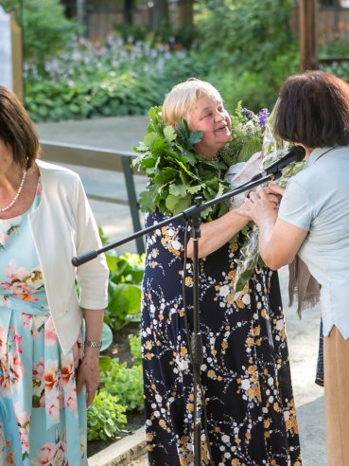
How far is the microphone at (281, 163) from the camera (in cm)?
315.2
